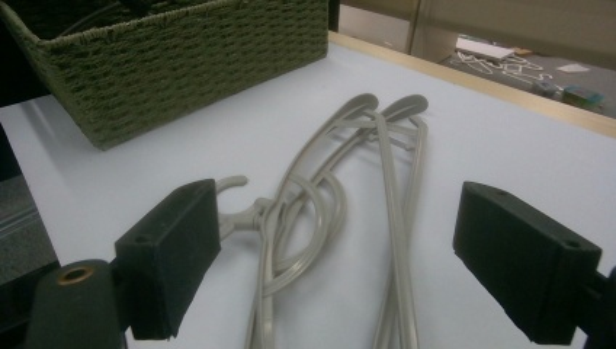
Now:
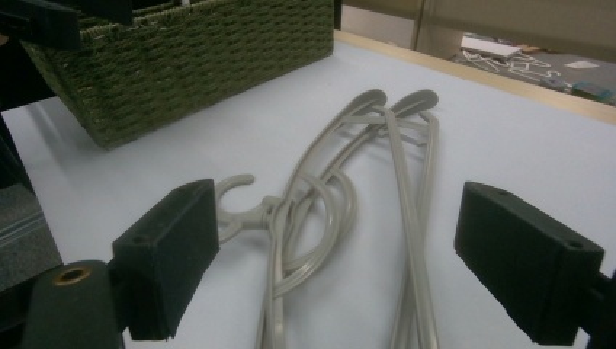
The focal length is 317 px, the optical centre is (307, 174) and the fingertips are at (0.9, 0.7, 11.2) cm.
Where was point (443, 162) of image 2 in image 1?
[431, 165]
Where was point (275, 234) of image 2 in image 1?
[266, 235]
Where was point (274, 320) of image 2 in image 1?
[263, 319]
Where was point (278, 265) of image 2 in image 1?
[268, 265]
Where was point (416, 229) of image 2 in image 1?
[401, 230]
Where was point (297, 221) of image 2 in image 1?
[287, 223]
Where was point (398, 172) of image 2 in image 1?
[386, 175]
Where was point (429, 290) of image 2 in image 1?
[412, 289]
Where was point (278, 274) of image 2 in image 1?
[268, 274]
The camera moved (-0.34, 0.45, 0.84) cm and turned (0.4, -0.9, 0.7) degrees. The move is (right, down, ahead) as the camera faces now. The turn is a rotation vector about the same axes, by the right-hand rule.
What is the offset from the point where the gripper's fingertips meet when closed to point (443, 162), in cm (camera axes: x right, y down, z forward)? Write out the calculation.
Same point in image 1: (431, 165)
Lens distortion: small
Corrected for the turn = (431, 165) rotated by (-0.4, 0.9, -0.7) degrees = (437, 166)
Shift in x = 437 − 443 = -6 px, too small to triangulate
Depth ≈ 31.8 cm
Right of the camera = (x − centre x) × depth / focal length = (443 − 307) × 31.8 / 317 = 13.6 cm
Down from the camera = (y − centre y) × depth / focal length = (162 − 174) × 31.8 / 317 = -1.2 cm
From the fingertips = (right, down, depth) − fingertips = (13.6, -1.2, 31.8) − (0.9, 0.7, 11.2) = (12.7, -1.9, 20.6) cm
Is that point where the fingertips would close? no
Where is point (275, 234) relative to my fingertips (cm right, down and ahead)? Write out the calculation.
Same point in image 1: (266, 235)
Lens distortion: small
Corrected for the turn = (266, 235) rotated by (-0.4, 0.9, -0.7) degrees = (272, 238)
Shift in y = 238 − 234 = 4 px, too small to triangulate
Depth ≈ 23.6 cm
Right of the camera = (x − centre x) × depth / focal length = (275 − 307) × 23.6 / 317 = -2.4 cm
Down from the camera = (y − centre y) × depth / focal length = (234 − 174) × 23.6 / 317 = 4.5 cm
From the fingertips = (right, down, depth) − fingertips = (-2.4, 4.5, 23.6) − (0.9, 0.7, 11.2) = (-3.3, 3.8, 12.4) cm
Is that point where the fingertips would close? no
